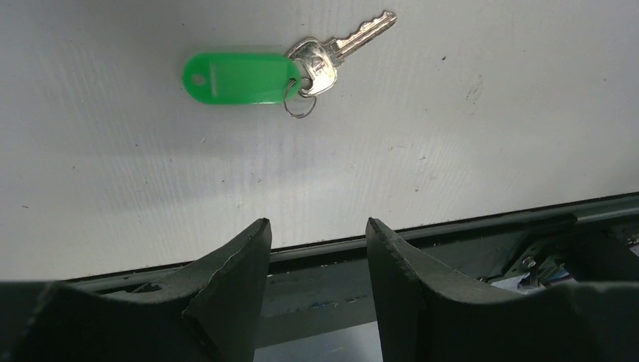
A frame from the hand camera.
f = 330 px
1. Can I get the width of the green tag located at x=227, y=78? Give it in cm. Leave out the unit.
2.1
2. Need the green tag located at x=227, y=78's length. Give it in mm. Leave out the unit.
48
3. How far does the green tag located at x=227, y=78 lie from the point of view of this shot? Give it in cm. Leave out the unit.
13.4
